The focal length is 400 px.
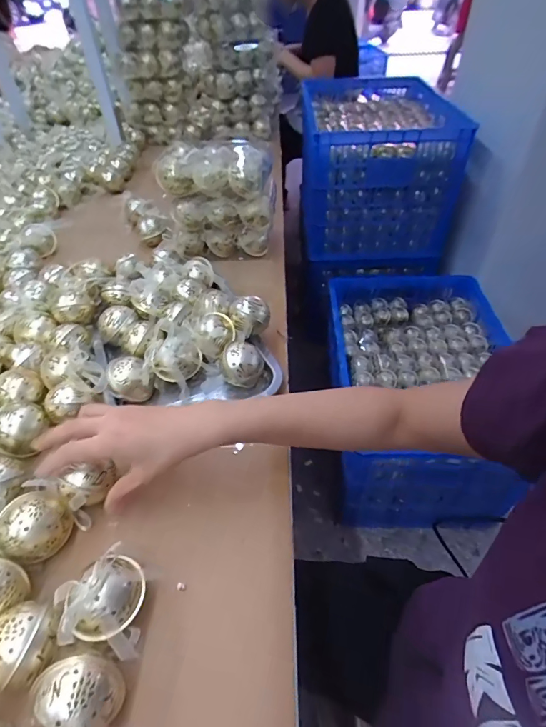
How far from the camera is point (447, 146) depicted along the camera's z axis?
1.215 meters

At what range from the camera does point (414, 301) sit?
135.3cm

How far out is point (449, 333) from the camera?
1238 mm

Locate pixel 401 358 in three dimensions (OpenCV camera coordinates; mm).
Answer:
(374, -13, 1161)

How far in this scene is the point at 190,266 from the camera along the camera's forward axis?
0.628m

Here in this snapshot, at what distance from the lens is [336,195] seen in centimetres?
132.6

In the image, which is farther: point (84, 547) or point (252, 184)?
point (252, 184)

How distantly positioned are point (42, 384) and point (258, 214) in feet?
1.353

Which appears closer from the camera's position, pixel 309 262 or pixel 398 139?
pixel 398 139

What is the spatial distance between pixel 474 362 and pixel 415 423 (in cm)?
88.5

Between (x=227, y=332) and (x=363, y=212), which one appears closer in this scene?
(x=227, y=332)

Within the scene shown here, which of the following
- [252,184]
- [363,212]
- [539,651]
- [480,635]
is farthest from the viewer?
[363,212]

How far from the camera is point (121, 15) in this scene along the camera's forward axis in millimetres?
1004

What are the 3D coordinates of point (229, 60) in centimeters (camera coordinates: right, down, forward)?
(-11.6, -81.3, 107.4)

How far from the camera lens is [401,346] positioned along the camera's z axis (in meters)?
1.201

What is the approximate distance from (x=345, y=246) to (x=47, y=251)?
99.4 cm

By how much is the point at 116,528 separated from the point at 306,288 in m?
1.365

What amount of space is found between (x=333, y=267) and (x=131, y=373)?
117.2 centimetres

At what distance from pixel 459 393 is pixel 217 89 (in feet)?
3.732

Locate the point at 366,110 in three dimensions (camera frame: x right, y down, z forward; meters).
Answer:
(0.373, -1.013, 1.603)

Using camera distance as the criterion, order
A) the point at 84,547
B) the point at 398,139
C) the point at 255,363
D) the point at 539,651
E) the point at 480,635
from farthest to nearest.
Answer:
the point at 398,139
the point at 255,363
the point at 84,547
the point at 480,635
the point at 539,651

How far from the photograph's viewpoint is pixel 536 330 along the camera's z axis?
0.339 meters

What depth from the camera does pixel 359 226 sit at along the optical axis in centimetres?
139.9
